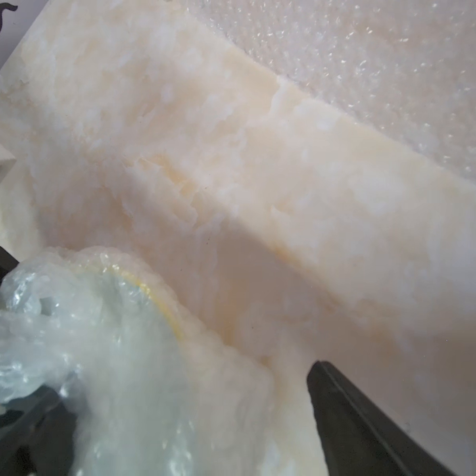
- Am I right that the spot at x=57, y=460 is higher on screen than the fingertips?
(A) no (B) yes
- A
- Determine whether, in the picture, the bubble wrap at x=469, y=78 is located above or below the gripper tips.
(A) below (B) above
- B
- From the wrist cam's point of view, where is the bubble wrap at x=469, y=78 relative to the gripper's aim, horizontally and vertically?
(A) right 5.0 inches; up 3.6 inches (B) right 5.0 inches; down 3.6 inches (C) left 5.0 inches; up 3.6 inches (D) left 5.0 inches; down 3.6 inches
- A
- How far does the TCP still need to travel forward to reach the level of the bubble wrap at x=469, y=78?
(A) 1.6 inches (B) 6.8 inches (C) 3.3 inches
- C
